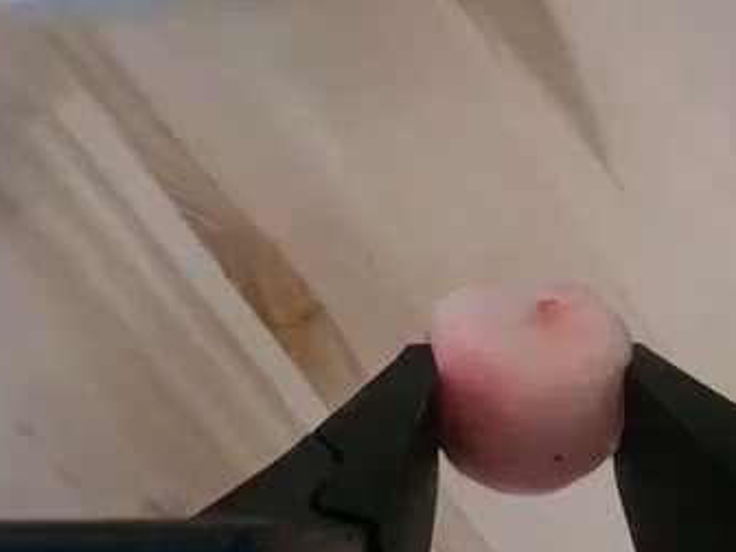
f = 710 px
Q: Compute the norm of the vector from the small pink fruit @ <529, 384> to the spot at pixel <244, 412>. Give it in centimetres.
A: 13.4 cm
Q: Depth estimate for the small pink fruit @ <529, 384>, please. Give it in centimetres.
A: 9.3 cm
Q: Of the spot at pixel <401, 445> and the spot at pixel <244, 412>, which sits deeper in the scene?
A: the spot at pixel <244, 412>
Q: For this image, determine the depth of the spot at pixel <318, 483>. Give it in centimetres.
A: 6.5 cm
Q: Distance, the spot at pixel <401, 445> to the spot at pixel <439, 33> in centimetres?
A: 15.2 cm
